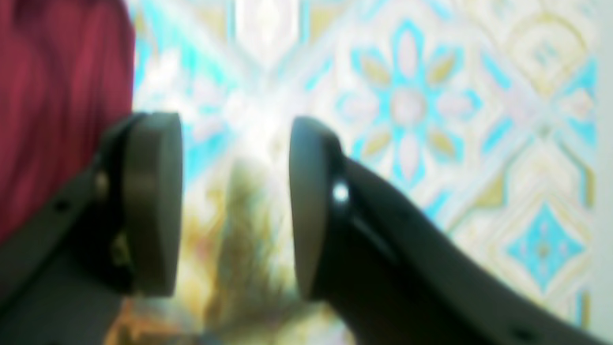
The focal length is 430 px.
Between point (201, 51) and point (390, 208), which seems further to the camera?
point (201, 51)

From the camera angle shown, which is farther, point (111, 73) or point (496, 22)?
point (496, 22)

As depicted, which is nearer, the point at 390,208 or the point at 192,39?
the point at 390,208

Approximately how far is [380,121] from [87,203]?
5.75 inches

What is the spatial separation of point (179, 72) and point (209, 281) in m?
0.093

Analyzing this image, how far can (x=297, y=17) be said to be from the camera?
18.9 cm

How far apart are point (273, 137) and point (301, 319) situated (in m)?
0.084

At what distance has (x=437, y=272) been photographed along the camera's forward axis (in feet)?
0.227

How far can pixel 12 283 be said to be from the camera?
57 millimetres

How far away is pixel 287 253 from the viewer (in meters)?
0.197

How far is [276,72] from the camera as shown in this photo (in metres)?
0.188

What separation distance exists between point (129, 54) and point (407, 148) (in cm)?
12.8

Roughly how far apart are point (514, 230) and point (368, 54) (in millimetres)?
104

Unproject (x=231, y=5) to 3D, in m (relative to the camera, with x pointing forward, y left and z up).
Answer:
(0.183, 0.033, 0.072)

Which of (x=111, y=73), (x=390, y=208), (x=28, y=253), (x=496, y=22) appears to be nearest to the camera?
(x=28, y=253)

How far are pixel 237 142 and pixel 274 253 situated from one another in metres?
0.052

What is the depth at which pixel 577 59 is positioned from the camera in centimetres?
21.9

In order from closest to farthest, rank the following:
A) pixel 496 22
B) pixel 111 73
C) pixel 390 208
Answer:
pixel 390 208
pixel 111 73
pixel 496 22

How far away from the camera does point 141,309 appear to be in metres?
0.182

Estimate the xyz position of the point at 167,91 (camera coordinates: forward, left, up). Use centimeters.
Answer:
(17.8, 6.0, 3.5)

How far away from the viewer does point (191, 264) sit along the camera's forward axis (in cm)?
18.5

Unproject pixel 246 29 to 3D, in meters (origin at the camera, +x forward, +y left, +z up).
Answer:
(0.185, 0.026, 0.062)

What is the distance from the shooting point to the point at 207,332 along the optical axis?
19.0cm
